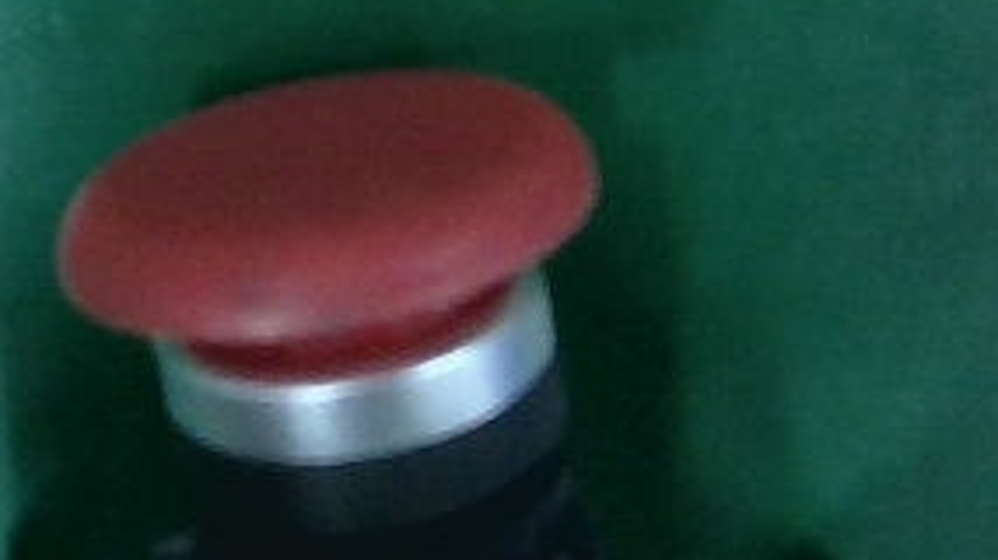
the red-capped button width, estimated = 2.4 cm
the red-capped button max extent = 4.1 cm
